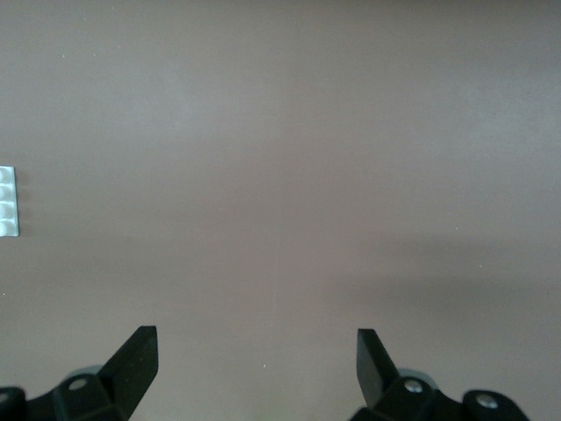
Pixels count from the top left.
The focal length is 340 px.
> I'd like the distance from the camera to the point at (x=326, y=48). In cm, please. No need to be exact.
54
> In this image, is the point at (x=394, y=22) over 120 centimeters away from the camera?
Nope
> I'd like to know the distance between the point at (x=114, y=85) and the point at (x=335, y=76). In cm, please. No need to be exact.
37
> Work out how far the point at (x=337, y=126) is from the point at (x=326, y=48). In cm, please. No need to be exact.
12
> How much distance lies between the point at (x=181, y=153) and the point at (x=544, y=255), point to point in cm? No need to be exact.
64
